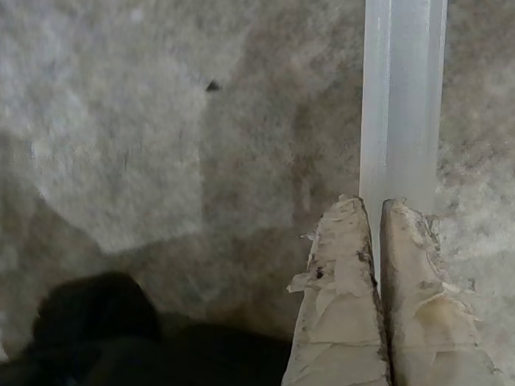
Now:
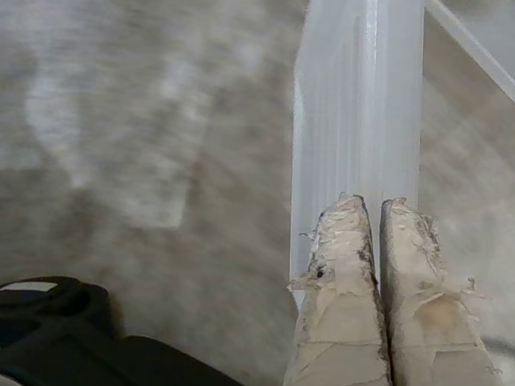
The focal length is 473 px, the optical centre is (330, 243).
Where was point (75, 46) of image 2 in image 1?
[123, 190]
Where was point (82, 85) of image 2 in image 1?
[138, 222]
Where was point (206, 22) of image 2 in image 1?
[237, 144]
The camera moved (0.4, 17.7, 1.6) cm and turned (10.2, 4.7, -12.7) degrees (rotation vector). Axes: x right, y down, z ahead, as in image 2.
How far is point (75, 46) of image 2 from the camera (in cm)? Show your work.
In image 1: (123, 190)
Lens distortion: small
With the camera's turn undone = (123, 190) rotated by (-10.2, -4.7, 12.7) degrees = (86, 224)
Shift in y = 224 − 46 = 178 px
Pixels from centre = 224 − 243 = -19 px
Depth = (focal length × move down − pixels from centre × move ahead) / shift = (473 × 17.7 − (-19) × 1.6) / 178 = (8372.1 − (-30.4)) / 178 = 8402.5 / 178 = 47.2 cm
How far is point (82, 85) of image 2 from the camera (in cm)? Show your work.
In image 1: (138, 222)
Lens distortion: small
With the camera's turn undone = (138, 222) rotated by (-10.2, -4.7, 12.7) degrees = (92, 259)
Shift in y = 259 − 85 = 174 px
Pixels from centre = 259 − 243 = 16 px
Depth = (focal length × move down − pixels from centre × move ahead) / shift = (473 × 17.7 − 16 × 1.6) / 174 = (8372.1 − 25.6) / 174 = 8346.5 / 174 = 48.0 cm
